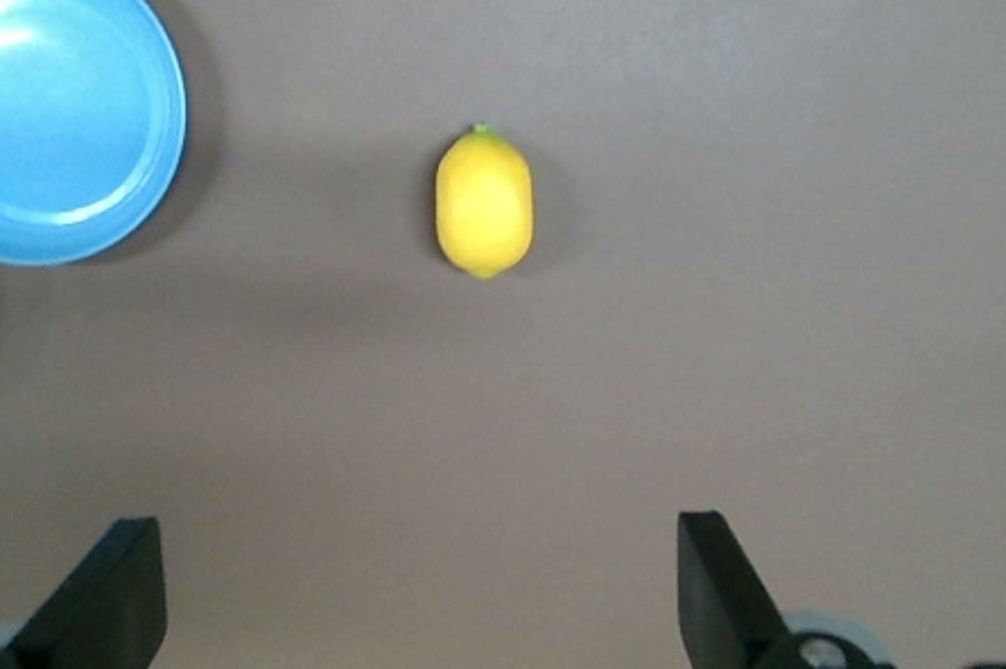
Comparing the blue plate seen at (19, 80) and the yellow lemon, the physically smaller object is the yellow lemon.
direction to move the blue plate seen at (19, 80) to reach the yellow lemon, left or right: right
